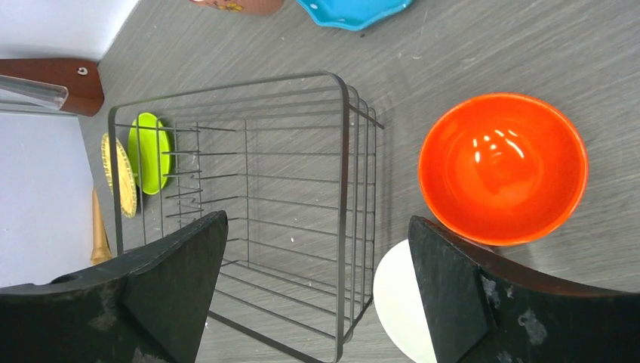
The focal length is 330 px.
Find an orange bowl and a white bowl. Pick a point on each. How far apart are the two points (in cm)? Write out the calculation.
Orange bowl: pixel (503, 168), depth: about 26.1 cm
White bowl: pixel (400, 302), depth: about 30.0 cm
Offset in the image plane: about 14.3 cm
Depth offset = 30.0 - 26.1 = 3.9 cm
Distance = sqrt(offset in the image plane^2 + depth offset^2) = sqrt(14.3^2 + 3.9^2) = 14.8 cm
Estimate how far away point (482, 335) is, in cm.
8.1
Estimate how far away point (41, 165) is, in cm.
80.6
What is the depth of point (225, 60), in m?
0.484
